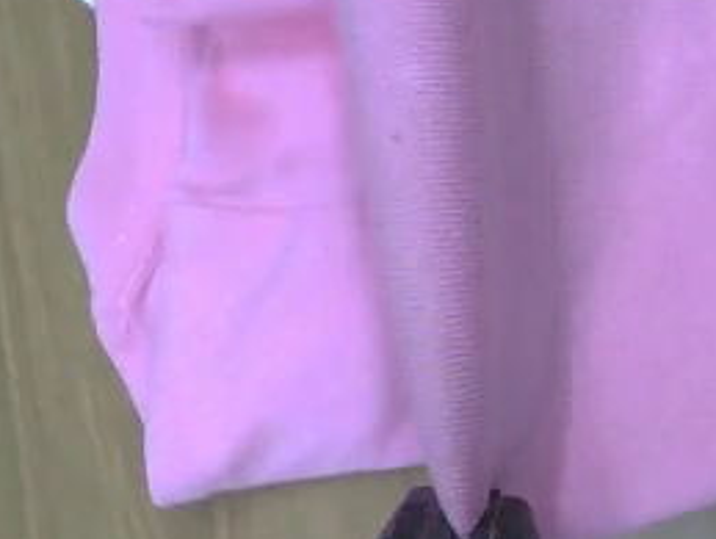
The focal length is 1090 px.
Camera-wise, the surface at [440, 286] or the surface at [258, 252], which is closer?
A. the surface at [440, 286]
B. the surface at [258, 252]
A
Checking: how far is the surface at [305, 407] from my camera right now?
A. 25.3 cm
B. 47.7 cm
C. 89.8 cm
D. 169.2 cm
A
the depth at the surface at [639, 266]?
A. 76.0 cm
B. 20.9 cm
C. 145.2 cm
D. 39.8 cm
B
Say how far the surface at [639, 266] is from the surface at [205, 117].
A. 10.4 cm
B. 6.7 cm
A
